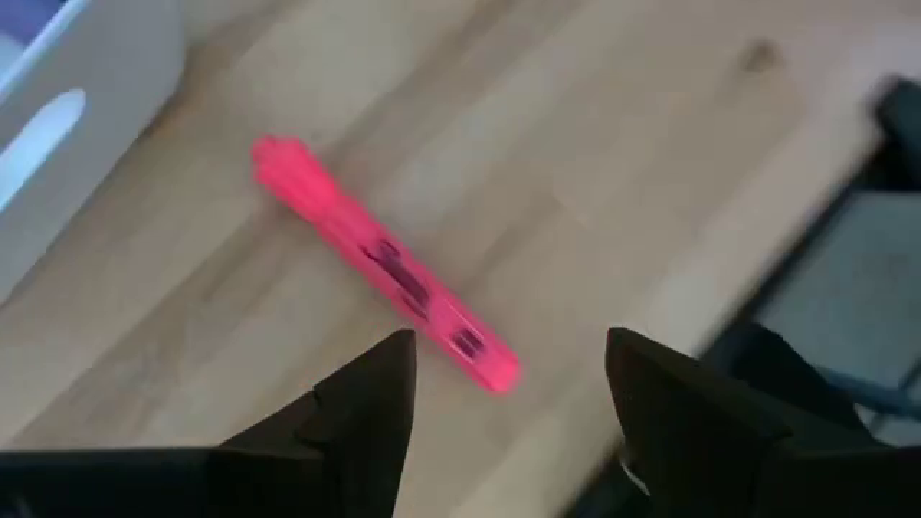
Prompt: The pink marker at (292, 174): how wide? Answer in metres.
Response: 0.016 metres

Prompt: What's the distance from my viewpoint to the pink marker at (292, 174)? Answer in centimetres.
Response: 14.9 centimetres

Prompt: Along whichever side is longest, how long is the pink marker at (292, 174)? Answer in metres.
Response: 0.125 metres

